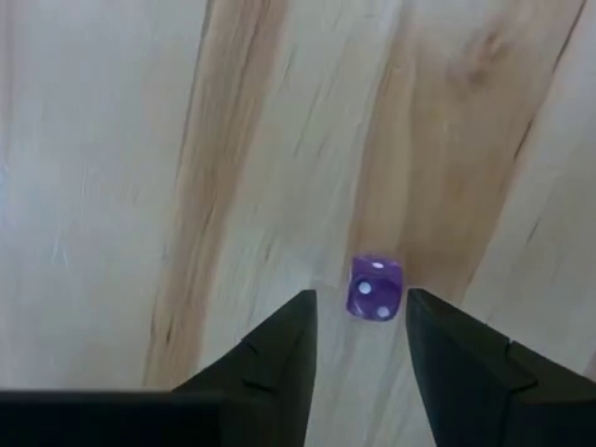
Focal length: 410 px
Operator: Give the lateral move that would center the gripper on the tiny purple die.
Robot: Right by 0.003 metres.
Operator: In the wrist camera, up or down from the end effector centerline, how far is the tiny purple die?
Robot: Up by 0.005 metres.
